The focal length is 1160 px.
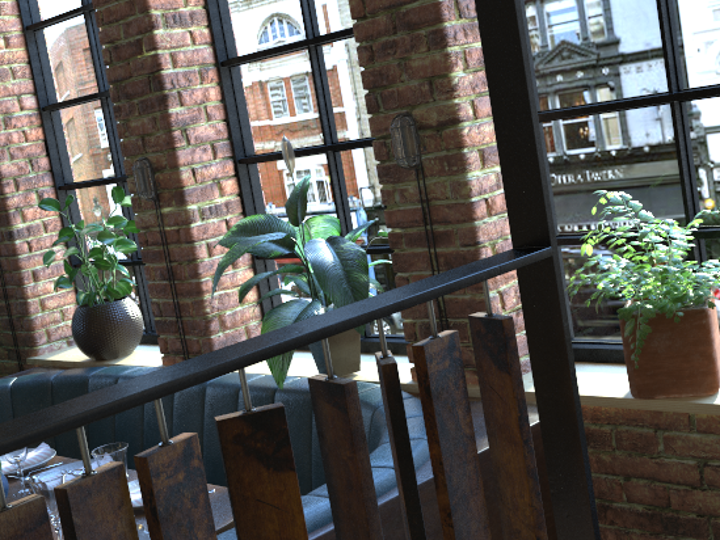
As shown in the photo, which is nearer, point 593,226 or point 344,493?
point 344,493

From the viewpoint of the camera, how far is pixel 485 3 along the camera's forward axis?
4.03ft

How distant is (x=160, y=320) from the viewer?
162 inches

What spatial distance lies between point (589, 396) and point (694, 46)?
2.89ft

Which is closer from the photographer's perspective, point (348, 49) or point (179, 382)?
point (179, 382)

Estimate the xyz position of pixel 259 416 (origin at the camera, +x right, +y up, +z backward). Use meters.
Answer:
(-0.08, -0.12, -0.97)

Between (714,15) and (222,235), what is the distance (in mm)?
1844

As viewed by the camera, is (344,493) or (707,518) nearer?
(344,493)

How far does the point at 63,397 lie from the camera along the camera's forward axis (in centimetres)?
424

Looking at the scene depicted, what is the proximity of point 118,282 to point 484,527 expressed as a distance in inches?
143

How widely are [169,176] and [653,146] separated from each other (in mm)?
1665

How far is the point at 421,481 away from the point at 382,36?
1.24 metres

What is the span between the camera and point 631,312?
8.90ft

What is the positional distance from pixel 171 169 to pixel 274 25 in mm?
597

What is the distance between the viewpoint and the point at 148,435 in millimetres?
3932

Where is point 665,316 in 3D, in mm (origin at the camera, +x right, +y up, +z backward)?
(697, -106, -2700)

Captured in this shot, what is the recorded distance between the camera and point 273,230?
3.57 metres

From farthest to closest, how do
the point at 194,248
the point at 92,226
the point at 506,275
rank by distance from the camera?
1. the point at 92,226
2. the point at 194,248
3. the point at 506,275

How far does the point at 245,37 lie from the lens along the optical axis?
3.91 metres

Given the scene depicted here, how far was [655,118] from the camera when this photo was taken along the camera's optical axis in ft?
9.66

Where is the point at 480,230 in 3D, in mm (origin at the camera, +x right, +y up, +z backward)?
(313, 105, -3052)

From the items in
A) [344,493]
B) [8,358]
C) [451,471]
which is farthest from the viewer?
[8,358]

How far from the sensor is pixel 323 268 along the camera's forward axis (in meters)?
3.20
